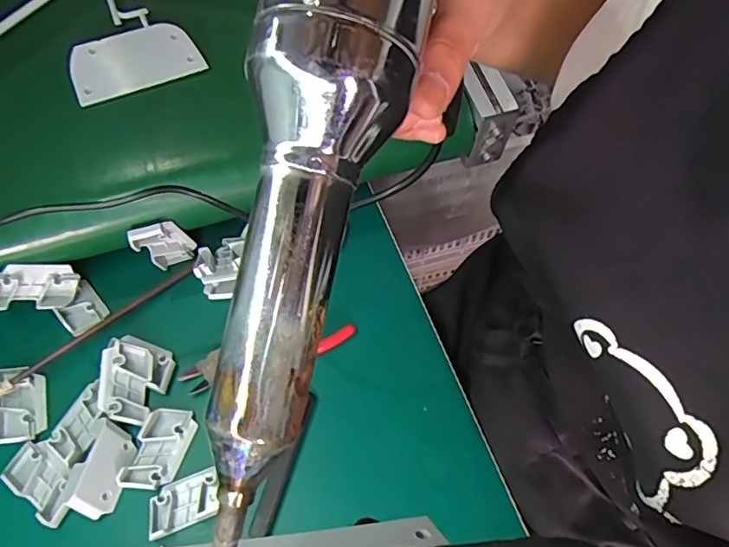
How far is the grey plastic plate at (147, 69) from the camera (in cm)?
49.4
